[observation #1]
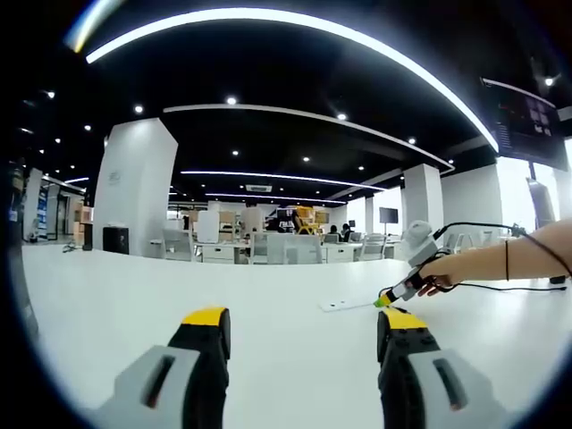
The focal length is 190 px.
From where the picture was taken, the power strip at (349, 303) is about 0.42 m away.
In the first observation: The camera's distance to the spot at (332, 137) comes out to 3.50 m.
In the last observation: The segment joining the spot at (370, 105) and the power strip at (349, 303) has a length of 3.00 m.
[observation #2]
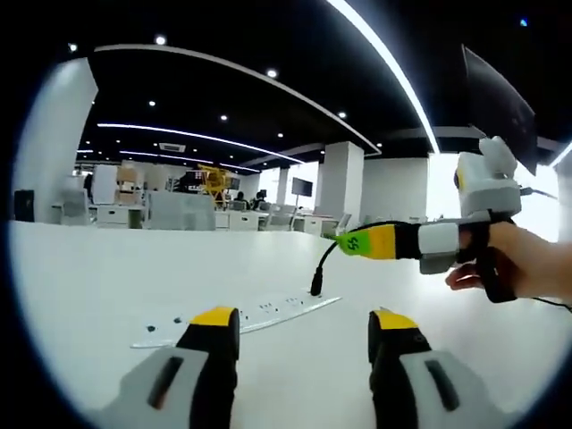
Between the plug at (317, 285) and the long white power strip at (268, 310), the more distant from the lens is the plug.
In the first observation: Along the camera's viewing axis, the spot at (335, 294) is 0.50 m out.
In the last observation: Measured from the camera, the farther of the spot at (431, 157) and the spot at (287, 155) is the spot at (287, 155).
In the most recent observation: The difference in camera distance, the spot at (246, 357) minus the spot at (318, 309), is -0.11 m.
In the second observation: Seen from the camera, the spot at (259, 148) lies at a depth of 5.21 m.
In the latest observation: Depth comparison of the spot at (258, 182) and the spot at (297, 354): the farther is the spot at (258, 182).
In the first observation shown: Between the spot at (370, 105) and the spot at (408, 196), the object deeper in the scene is the spot at (408, 196).
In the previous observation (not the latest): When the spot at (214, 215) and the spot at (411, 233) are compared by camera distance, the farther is the spot at (214, 215).
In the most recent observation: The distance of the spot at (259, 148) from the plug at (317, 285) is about 5.55 m.
